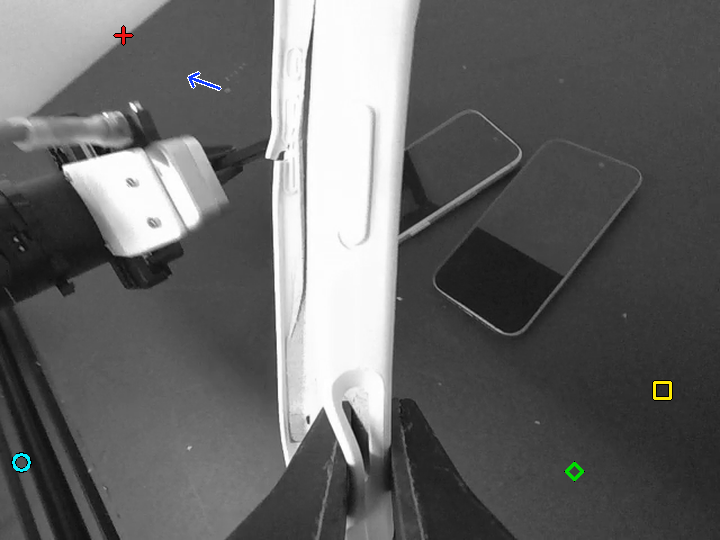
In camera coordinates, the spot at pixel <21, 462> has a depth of 34.0 cm.
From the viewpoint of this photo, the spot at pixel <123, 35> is 67.7 cm away.
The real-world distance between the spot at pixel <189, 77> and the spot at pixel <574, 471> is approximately 55.1 cm.
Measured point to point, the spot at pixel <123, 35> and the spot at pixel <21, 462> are 62.5 cm apart.
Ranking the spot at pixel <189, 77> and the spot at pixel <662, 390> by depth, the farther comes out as the spot at pixel <189, 77>.
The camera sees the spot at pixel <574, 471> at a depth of 23.2 cm.
